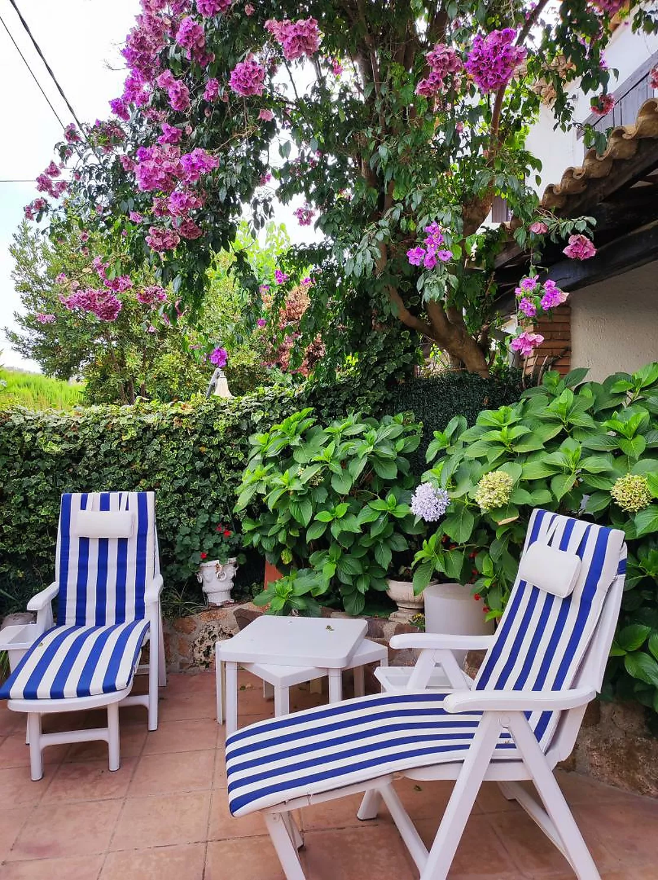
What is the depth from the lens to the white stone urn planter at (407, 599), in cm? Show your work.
Opposite edges: (404, 581), (404, 624)
Real size across the line of sight ≈ 22.9 cm
Size in the image = 624 - 581 = 43 px
Focal length ≈ 620 px
Distance from the camera = focal length * real size / size in the image = 620 * 22.9 / 43 = 330.2 cm
